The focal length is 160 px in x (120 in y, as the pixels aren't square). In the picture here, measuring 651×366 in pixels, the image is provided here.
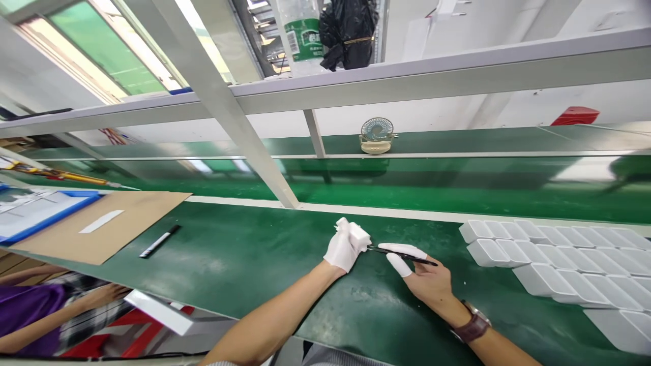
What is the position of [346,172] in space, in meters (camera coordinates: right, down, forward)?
(0.115, -0.102, 1.014)

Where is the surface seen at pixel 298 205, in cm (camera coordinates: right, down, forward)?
(-11.1, 10.3, 58.8)

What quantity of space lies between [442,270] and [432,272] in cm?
1.6

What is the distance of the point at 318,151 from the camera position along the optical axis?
86.0 cm

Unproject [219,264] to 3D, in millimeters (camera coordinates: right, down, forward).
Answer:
(-310, 301, 452)

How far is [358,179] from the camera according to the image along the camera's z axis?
1020 mm

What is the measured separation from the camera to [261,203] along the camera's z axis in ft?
2.011

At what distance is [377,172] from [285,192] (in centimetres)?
66.3

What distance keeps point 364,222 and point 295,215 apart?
0.239 m

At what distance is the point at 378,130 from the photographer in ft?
2.546

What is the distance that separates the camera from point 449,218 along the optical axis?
485 mm

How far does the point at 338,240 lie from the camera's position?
35.6cm

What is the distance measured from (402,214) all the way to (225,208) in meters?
0.656

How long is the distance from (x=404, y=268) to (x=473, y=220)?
0.910 feet

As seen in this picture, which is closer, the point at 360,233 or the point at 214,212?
the point at 360,233

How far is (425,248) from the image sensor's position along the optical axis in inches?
16.13

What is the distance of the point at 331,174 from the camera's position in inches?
39.59

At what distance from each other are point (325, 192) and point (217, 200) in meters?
0.477

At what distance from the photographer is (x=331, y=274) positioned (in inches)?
12.73
